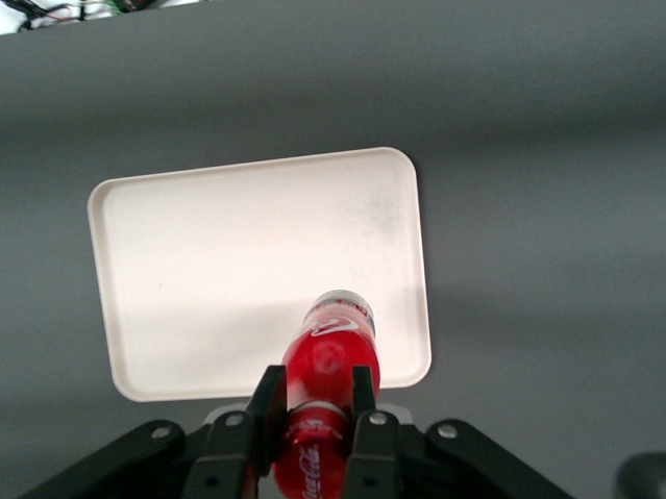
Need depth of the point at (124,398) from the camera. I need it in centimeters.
49.3 centimeters
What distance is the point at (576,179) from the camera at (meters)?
0.422 meters
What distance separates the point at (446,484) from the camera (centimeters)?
9.5 centimeters
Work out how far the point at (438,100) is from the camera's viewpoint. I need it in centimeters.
42.9 centimeters
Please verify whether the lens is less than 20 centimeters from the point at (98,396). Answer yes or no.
No
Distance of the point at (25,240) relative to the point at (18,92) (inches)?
6.9 inches
